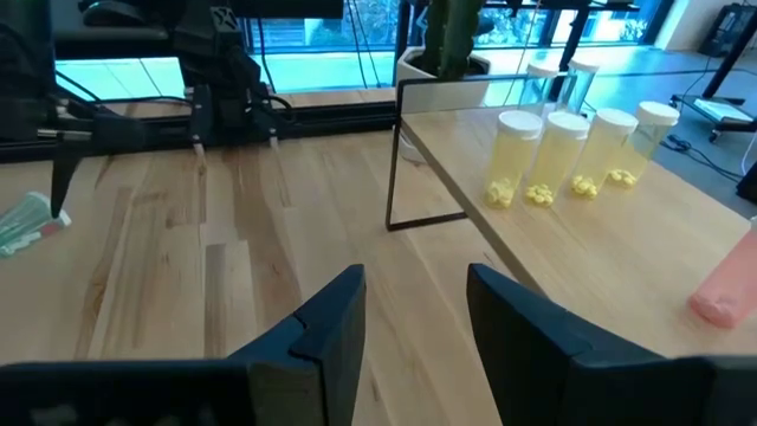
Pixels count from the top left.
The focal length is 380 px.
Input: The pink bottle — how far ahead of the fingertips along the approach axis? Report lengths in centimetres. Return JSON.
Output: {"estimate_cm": 7.2}
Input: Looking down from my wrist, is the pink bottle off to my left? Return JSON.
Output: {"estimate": false}
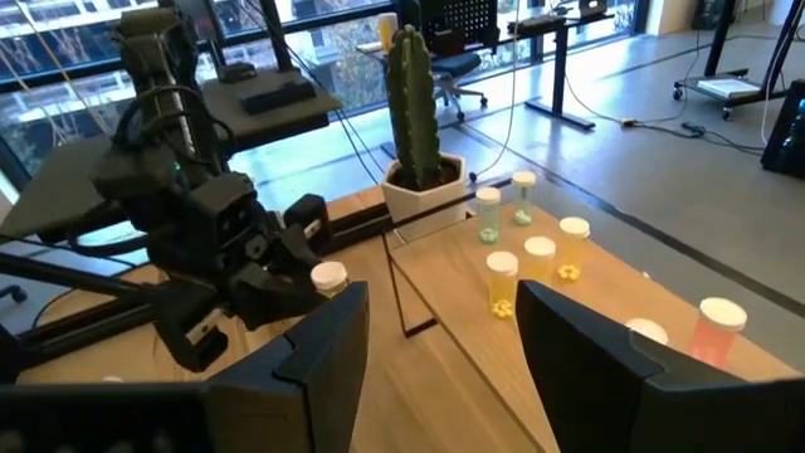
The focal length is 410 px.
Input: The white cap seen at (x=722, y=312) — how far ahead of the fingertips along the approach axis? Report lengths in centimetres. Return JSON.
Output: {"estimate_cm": 14.1}
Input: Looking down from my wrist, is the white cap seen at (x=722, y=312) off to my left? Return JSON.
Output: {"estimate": false}
